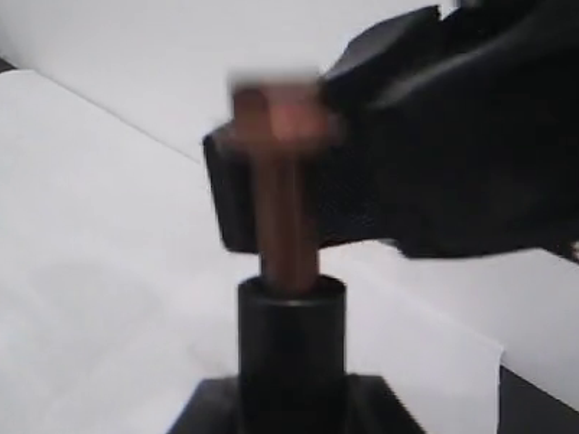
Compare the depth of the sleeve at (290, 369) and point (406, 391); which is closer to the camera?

The sleeve at (290, 369), it seems.

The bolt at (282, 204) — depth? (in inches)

Roughly 4.2 inches.

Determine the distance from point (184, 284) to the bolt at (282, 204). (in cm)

Just about 48.7 centimetres.

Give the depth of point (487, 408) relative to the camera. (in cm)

62.7 centimetres, roughly.

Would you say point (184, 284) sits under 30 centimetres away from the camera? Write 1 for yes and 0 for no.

0

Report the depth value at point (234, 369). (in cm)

The depth is 52.3 centimetres.

